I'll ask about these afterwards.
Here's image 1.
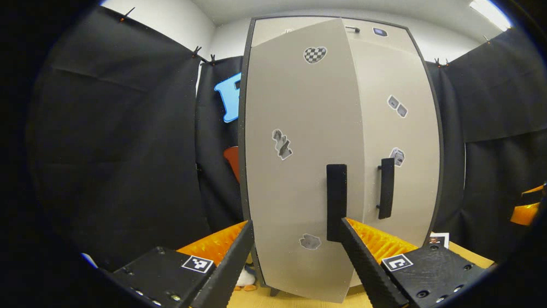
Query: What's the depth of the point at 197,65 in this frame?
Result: Approx. 97.5cm
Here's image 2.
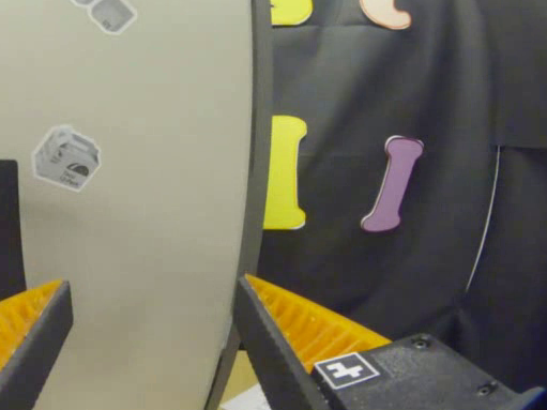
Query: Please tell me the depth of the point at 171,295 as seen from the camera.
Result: Approx. 31.9cm
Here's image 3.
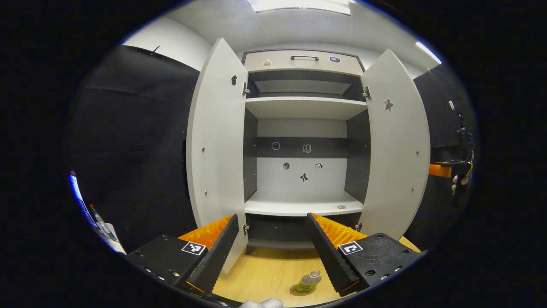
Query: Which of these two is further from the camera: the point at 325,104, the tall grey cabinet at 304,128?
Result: The tall grey cabinet at 304,128
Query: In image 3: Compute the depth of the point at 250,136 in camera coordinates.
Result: Approx. 60.6cm
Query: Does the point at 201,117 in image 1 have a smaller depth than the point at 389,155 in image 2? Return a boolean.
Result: False
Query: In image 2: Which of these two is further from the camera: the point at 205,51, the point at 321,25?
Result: The point at 321,25
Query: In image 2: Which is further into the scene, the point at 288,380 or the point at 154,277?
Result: The point at 154,277
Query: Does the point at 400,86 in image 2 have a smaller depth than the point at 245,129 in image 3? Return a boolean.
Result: False
